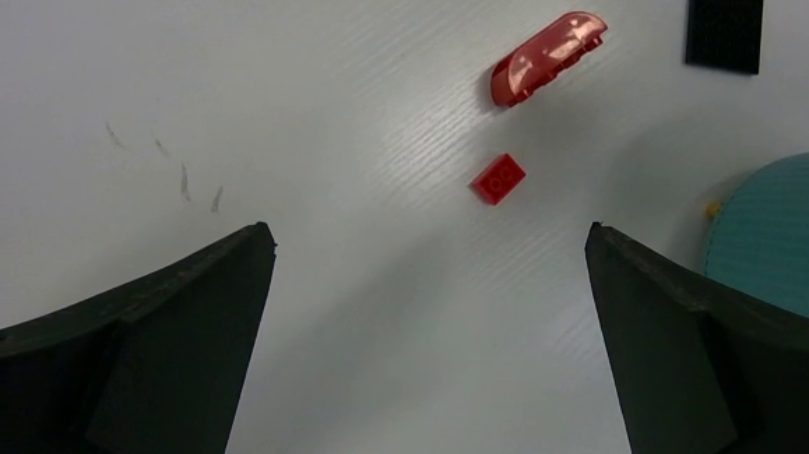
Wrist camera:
Suppose the lens faces north horizontally: is the curved red brick at 548,57 more to the west or east of the image centre?
East
To drag the curved red brick at 548,57 toward the centre of the photo, which way should it be pulled, left or right?
Left
